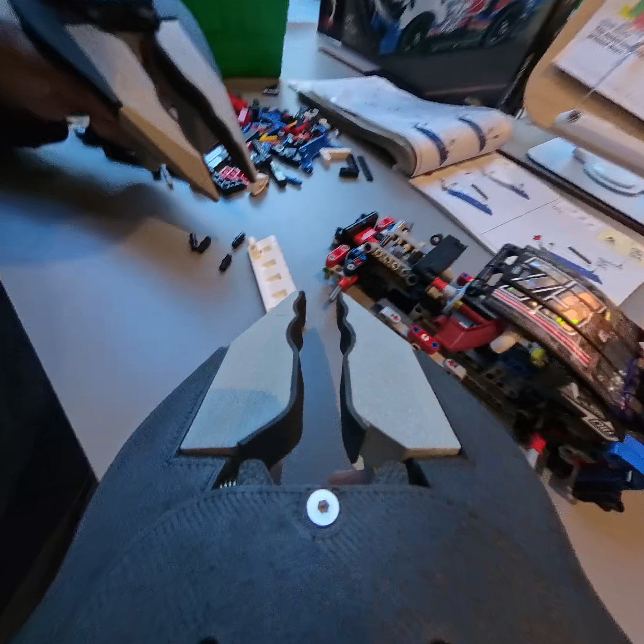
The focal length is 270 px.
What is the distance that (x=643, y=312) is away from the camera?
268 millimetres

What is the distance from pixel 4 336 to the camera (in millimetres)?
180

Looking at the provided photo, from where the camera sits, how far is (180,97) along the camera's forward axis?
0.613 ft

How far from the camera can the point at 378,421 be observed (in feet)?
0.230

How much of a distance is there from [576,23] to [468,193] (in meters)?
0.225

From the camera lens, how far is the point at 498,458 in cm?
6.2

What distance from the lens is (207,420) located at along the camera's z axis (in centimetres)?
7.0

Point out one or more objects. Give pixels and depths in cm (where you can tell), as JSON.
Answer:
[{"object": "panel", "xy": [271, 271], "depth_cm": 21.5}, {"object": "car chassis", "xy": [488, 313]}]

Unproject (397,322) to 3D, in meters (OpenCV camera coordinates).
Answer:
(0.055, 0.001, 0.196)

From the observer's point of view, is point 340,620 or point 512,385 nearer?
point 340,620

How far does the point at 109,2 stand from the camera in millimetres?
152

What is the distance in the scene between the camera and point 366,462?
0.074 m

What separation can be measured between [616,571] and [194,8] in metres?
0.632

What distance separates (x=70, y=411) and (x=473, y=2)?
678 mm

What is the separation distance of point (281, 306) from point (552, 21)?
22.03 inches

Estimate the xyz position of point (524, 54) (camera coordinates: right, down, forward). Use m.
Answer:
(0.283, -0.374, 0.377)

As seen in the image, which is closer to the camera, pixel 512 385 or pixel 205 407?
pixel 205 407

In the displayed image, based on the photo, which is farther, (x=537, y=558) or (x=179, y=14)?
(x=179, y=14)
